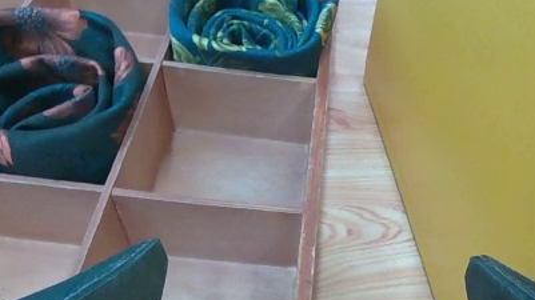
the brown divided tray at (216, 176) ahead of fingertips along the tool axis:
10.8cm.
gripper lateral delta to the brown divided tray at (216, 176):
Left 5.7cm.
